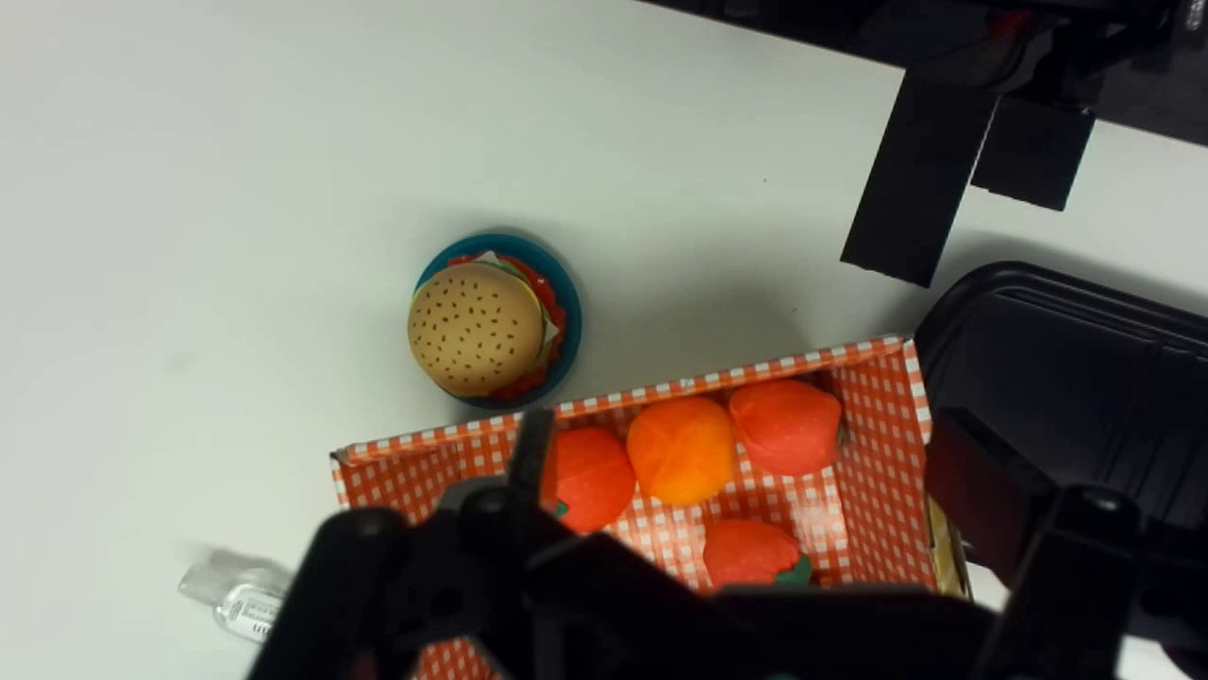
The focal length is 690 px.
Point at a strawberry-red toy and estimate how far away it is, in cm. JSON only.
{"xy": [746, 552], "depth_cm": 36.4}
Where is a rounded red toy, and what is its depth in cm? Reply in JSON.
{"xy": [784, 425], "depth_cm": 34.6}
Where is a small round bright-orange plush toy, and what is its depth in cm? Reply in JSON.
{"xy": [681, 451], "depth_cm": 36.0}
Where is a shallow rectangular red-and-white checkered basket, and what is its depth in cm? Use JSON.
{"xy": [888, 463], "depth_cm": 32.6}
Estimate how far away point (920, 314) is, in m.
0.387
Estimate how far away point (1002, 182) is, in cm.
37.8
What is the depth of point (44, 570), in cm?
45.0
